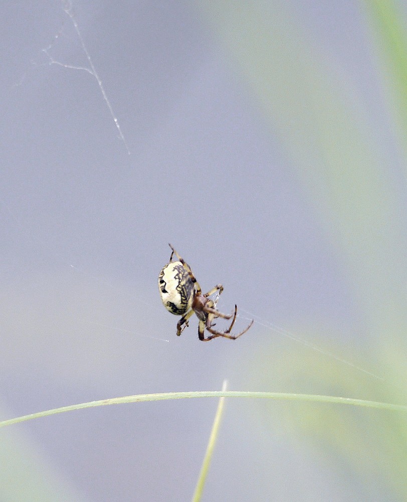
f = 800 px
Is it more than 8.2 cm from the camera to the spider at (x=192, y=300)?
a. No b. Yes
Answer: b. Yes
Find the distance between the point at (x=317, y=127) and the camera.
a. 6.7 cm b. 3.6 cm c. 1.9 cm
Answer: a. 6.7 cm
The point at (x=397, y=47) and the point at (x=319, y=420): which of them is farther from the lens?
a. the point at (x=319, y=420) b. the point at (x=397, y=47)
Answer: a. the point at (x=319, y=420)
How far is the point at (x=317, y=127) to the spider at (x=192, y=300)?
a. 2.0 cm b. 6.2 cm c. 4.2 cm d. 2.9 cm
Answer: b. 6.2 cm
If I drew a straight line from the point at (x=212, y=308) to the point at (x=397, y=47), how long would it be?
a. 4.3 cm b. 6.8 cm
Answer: b. 6.8 cm
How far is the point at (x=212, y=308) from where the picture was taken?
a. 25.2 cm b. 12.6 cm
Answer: b. 12.6 cm
